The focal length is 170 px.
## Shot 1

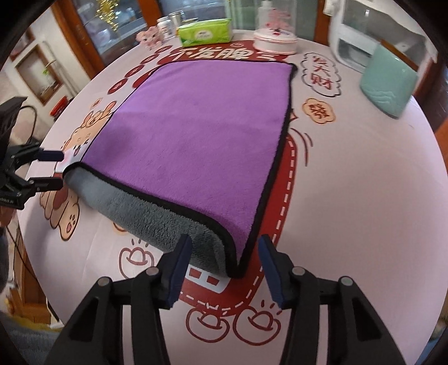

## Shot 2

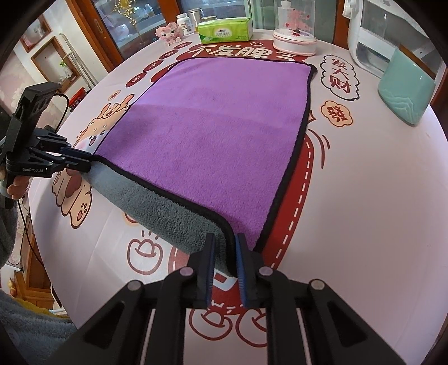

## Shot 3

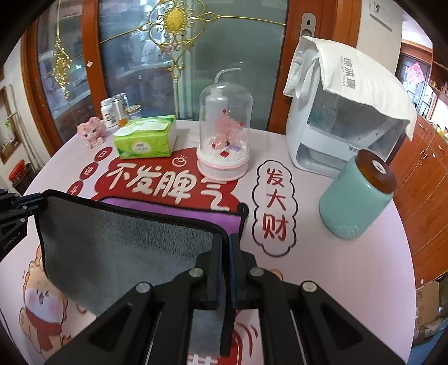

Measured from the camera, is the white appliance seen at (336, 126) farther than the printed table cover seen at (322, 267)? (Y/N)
Y
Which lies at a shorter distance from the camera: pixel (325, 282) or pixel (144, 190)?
pixel (325, 282)
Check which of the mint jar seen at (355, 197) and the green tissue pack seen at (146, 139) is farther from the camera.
the green tissue pack
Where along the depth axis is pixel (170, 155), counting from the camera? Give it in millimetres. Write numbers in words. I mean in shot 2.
one hundred eighty-eight millimetres
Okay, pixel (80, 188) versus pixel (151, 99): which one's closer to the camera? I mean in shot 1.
pixel (80, 188)
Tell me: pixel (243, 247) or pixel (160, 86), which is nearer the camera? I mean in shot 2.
pixel (243, 247)
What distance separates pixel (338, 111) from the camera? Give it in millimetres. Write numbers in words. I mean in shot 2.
one hundred eighty-two millimetres
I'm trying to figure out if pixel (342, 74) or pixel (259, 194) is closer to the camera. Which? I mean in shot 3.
pixel (342, 74)
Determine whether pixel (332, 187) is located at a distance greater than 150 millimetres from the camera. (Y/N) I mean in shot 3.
Y
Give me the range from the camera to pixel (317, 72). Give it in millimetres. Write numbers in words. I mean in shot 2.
two hundred twenty-four millimetres
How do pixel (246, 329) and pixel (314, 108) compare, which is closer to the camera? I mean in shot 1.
pixel (246, 329)
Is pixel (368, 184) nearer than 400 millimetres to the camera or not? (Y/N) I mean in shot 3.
Y
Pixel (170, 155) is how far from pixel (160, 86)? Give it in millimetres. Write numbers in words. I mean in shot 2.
one hundred eighty-two millimetres
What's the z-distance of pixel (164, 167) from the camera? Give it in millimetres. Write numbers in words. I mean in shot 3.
three hundred forty-eight millimetres
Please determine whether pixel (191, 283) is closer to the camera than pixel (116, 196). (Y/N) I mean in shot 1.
Y
